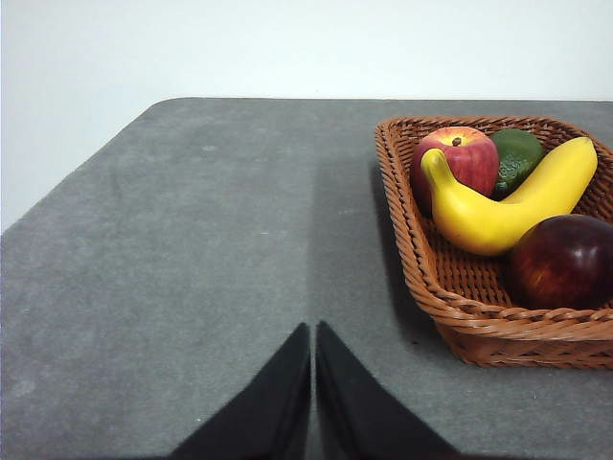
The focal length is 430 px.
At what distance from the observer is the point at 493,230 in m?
0.291

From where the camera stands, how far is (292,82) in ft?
2.241

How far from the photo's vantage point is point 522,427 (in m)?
0.224

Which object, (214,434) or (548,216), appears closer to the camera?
(214,434)

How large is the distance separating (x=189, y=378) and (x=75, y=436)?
60 mm

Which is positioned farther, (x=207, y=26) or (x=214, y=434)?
(x=207, y=26)

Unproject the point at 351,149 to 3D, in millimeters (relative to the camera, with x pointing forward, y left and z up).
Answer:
(528, -46, 98)

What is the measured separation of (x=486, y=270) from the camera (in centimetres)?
31.7

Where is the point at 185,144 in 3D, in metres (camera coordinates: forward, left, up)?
(0.541, 0.159, 0.107)

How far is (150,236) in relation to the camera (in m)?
0.370

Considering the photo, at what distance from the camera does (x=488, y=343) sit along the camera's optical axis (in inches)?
9.05

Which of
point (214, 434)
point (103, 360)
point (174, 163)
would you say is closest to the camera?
point (214, 434)

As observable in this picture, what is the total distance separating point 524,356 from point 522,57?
0.572 meters

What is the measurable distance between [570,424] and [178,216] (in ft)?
1.078

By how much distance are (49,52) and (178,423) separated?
0.660 meters

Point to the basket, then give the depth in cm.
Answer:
[421,260], 24.1 cm

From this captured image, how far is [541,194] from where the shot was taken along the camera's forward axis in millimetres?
322

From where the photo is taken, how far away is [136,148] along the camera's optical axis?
529 mm
